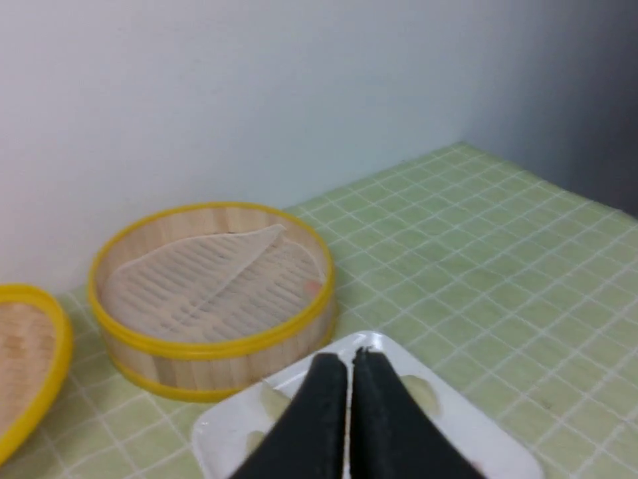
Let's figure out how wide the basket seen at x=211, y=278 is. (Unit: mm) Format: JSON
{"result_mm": 247}

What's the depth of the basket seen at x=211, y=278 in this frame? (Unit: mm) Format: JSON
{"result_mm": 688}

